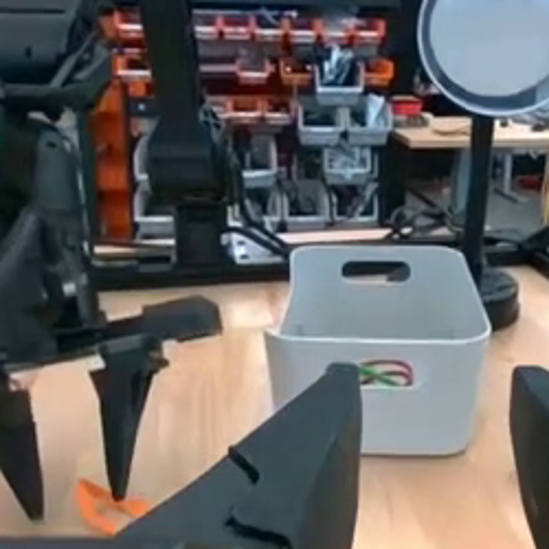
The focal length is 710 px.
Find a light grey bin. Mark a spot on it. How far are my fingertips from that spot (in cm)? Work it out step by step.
Where the fingertips would meet: at (433, 395), depth ≈ 10.9 cm
Light grey bin: at (391, 321), depth ≈ 59.9 cm
Ahead = object depth - fingertip depth = 59.9 - 10.9 = 49.0 cm
Right of the fingertips ≈ 1.3 cm
Down from the fingertips ≈ 2.2 cm
Straight-line distance = √(ahead² + right² + down²) = √(49.0² + 1.3² + 2.2²) = 49.1 cm
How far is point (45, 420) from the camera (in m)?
0.475
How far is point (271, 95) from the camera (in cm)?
230.5
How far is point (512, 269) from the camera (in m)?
0.797
